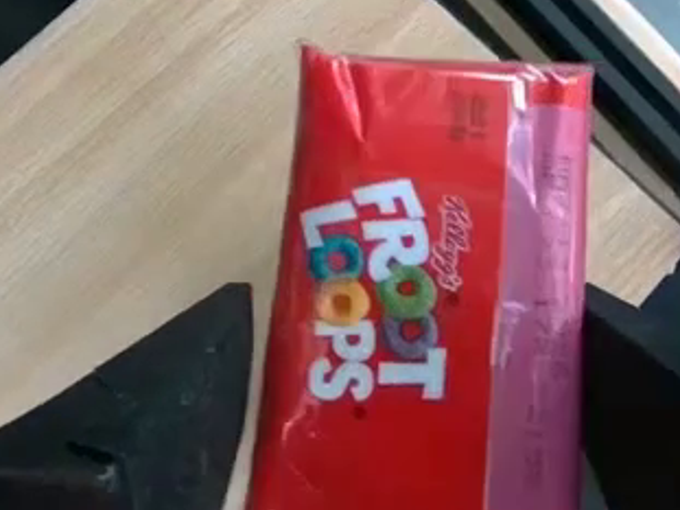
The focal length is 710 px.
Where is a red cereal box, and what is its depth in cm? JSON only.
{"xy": [414, 458], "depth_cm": 9.3}
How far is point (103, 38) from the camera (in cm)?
22.8
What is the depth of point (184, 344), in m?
0.08
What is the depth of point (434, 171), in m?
0.10
